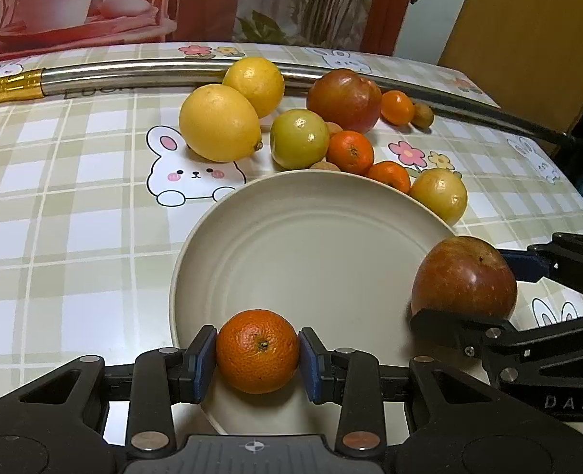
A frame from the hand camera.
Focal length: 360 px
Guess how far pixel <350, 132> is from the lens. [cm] 27
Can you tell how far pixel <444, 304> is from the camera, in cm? 17
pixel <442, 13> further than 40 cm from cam Yes
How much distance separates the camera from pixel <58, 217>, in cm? 20
